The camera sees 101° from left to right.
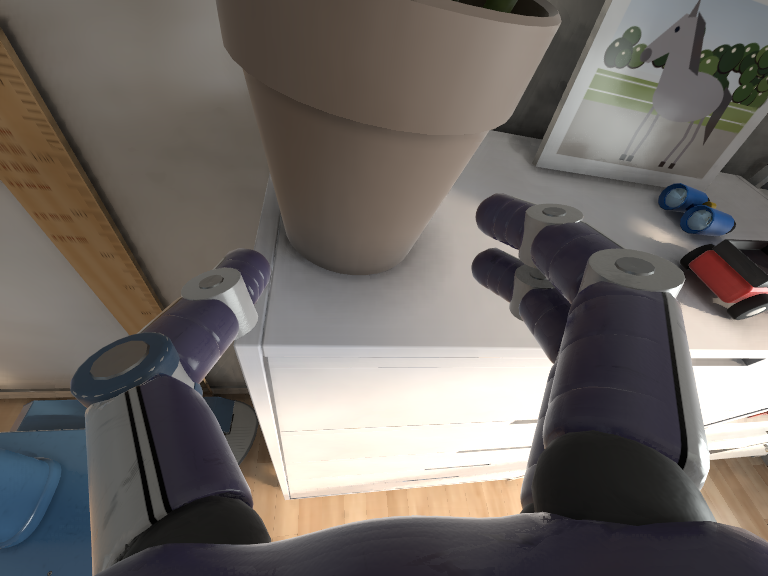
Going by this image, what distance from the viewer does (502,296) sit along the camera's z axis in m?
0.121

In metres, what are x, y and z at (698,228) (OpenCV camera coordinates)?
(0.393, -0.074, 0.396)

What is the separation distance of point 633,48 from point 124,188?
0.730 m

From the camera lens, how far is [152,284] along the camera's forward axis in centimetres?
70.8

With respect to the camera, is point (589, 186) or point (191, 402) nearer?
point (191, 402)

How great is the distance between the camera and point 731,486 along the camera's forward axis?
4.732 feet

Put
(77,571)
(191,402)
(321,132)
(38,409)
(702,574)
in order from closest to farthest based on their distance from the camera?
(702,574)
(191,402)
(321,132)
(77,571)
(38,409)

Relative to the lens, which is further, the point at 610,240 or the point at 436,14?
the point at 436,14

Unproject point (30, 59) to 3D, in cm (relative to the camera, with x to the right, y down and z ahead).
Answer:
(-41.9, -27.1, 37.6)

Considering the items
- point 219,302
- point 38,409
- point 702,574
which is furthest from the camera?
point 38,409

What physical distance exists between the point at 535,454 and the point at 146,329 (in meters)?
0.100

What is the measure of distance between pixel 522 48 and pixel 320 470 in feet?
2.216

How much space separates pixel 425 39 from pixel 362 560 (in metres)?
0.137

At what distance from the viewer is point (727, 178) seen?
570mm

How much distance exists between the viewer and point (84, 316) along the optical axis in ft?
2.545

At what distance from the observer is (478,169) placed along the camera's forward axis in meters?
0.393

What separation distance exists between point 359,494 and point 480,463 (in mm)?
584

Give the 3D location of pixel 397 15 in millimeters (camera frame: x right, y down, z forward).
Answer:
(4, -89, 103)

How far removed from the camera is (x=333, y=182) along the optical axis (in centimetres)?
16.8

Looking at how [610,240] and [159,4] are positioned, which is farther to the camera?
[159,4]

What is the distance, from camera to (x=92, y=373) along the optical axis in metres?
0.071

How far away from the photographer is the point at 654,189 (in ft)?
1.544

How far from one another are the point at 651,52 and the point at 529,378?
39.5 cm
